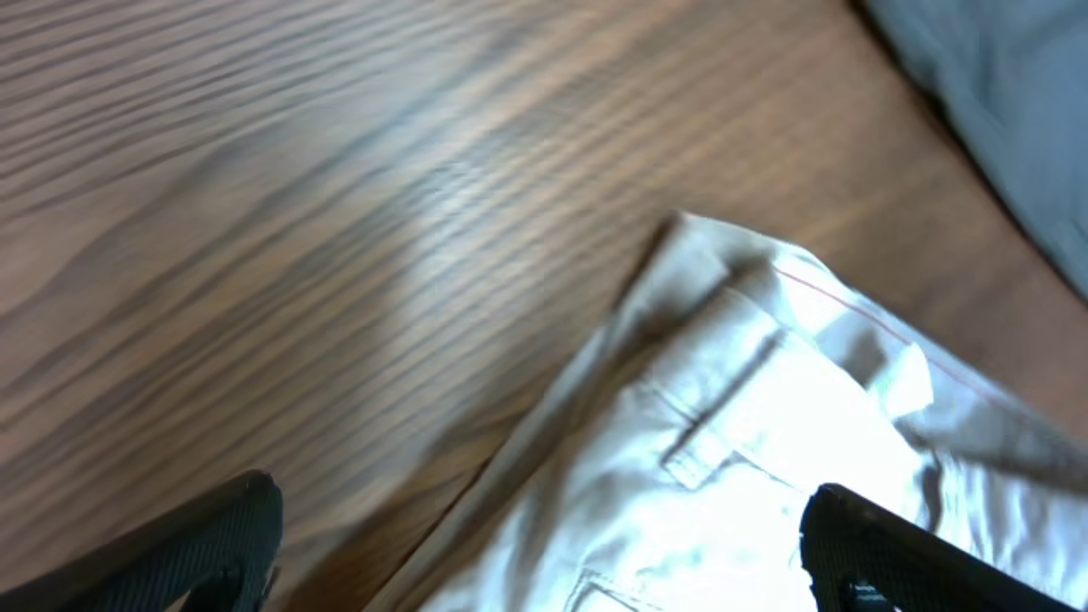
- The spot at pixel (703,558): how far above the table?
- Roughly 3.6cm.
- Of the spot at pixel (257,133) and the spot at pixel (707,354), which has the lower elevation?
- The spot at pixel (257,133).
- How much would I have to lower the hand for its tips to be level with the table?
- Roughly 10.7cm.
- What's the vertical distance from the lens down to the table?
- Roughly 19.3cm.
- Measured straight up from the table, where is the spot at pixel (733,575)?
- Roughly 3.7cm.
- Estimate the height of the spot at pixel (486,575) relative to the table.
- Roughly 1.7cm.
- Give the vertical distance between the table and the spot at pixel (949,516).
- Roughly 3.5cm.
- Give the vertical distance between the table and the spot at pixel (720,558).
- Roughly 3.6cm.
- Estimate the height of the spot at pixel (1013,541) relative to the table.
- Roughly 4.3cm.
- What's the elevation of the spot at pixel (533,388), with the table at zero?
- Roughly 0.0cm.
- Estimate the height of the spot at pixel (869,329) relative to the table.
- Roughly 1.9cm.
